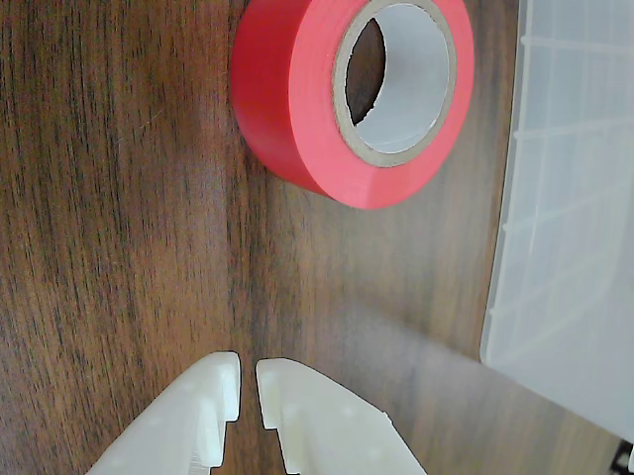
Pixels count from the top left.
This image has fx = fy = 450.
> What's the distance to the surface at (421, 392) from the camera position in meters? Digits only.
0.235
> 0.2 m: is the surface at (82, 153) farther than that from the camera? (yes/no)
no
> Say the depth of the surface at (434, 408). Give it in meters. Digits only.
0.249
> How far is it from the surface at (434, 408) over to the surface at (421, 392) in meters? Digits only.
0.025
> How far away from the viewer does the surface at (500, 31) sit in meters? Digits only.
0.197
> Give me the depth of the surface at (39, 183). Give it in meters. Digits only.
0.109
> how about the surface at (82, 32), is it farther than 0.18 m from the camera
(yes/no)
no
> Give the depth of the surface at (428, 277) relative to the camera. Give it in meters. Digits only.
0.208
